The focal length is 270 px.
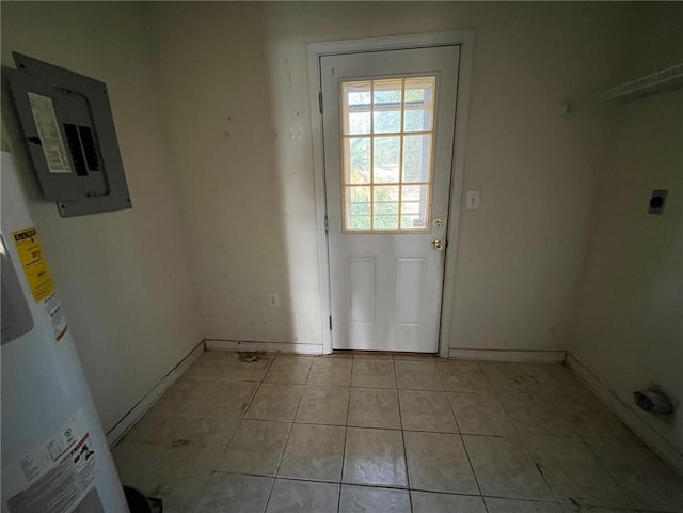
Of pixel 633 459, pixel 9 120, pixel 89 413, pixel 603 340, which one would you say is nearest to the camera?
pixel 89 413

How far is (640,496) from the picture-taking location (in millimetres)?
1110

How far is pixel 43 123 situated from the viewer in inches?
42.7

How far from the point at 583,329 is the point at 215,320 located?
264cm

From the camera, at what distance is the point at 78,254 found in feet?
4.05

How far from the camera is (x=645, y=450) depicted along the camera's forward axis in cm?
129

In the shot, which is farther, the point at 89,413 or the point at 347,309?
the point at 347,309

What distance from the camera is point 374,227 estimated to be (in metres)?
1.83

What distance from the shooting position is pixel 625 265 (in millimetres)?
1467

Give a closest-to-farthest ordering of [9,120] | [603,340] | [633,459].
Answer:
[9,120], [633,459], [603,340]

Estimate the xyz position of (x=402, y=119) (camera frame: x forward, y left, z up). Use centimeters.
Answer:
(162, -37, 83)

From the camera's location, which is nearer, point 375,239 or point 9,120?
point 9,120

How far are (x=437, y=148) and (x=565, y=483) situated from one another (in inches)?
69.4

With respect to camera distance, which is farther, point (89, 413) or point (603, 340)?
point (603, 340)

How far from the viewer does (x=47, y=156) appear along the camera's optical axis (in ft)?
3.61

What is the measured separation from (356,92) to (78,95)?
4.54ft

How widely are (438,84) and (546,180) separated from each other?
875 millimetres

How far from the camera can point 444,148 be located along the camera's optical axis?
5.35ft

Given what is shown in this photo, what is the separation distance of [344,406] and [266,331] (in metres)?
0.85

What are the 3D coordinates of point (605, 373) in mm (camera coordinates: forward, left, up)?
(1583, -1569, -694)

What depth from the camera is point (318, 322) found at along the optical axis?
205cm

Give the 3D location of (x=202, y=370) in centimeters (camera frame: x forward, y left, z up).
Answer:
(196, 102, -84)

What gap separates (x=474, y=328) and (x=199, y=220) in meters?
2.14
